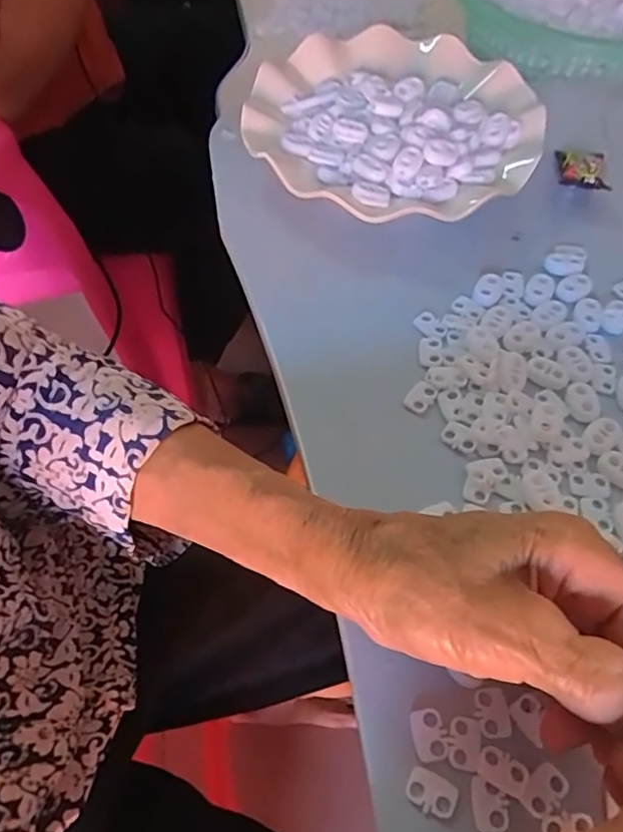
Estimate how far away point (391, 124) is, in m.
0.366
